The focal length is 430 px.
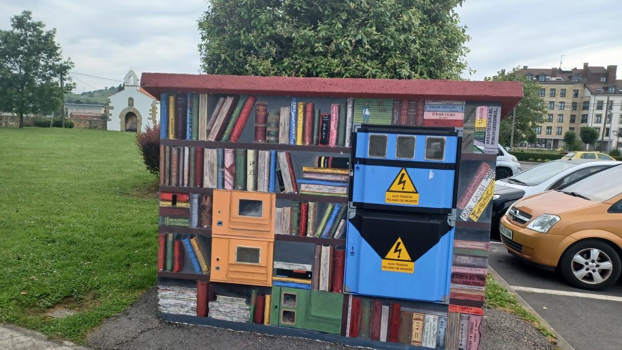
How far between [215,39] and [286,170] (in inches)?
84.5

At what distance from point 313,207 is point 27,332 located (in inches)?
102

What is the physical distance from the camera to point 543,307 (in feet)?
15.4

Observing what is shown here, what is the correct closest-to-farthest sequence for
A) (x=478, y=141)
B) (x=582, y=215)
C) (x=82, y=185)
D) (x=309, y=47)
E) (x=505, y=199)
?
(x=478, y=141) → (x=309, y=47) → (x=582, y=215) → (x=505, y=199) → (x=82, y=185)

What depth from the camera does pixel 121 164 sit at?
49.9 ft

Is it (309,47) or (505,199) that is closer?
(309,47)

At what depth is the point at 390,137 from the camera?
3.30 metres

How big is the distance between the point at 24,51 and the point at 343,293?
4489 centimetres

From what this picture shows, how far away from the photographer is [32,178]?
35.3ft

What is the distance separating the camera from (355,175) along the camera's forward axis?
3408 millimetres

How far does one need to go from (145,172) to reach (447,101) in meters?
11.5

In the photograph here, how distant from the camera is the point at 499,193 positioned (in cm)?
784

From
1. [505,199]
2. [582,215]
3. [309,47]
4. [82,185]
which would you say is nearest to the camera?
[309,47]

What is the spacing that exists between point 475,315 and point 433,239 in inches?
27.3

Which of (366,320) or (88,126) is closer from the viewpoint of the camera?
(366,320)

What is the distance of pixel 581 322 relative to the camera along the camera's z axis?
14.2 feet

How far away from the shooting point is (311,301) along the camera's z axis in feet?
11.8

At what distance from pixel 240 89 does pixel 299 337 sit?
2.11 meters

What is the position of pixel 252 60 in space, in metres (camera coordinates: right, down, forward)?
(-0.62, -1.21, 4.54)

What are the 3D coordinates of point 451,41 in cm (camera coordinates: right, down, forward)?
(162, -154, 494)

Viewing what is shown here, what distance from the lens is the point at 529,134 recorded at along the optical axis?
45969 mm

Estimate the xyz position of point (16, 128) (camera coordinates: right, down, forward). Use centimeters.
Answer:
(-2355, -369, 3419)

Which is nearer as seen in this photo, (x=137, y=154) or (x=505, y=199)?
(x=505, y=199)
